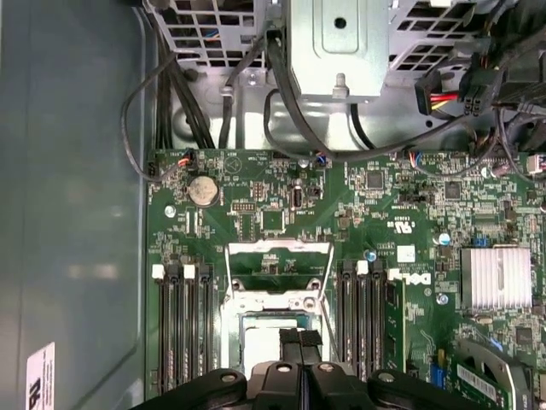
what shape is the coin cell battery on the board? It's round, like a flat disc.
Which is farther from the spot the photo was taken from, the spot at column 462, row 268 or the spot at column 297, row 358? The spot at column 462, row 268.
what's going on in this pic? It's a top-down view into an open computer chassis, with a black gripper reaching in over the green circuit board near the CPU socket.
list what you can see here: A green circuit board, memory slots, a CPU socket frame, a silver heatsink, a coin cell battery, black cables, a metal chassis and a black gripper.
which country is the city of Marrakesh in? Marrakesh is in Morocco.
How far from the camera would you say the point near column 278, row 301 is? 23.2cm.
